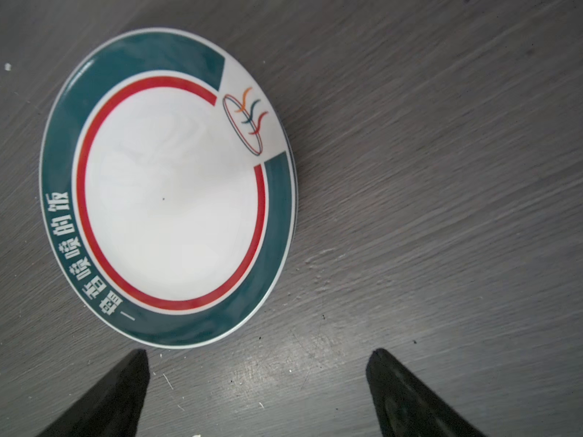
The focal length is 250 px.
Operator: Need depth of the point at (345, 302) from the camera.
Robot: ~18.8 cm
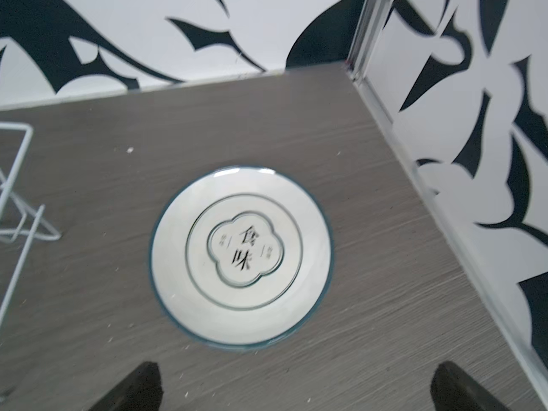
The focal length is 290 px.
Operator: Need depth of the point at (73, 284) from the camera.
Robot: ~33.3 cm
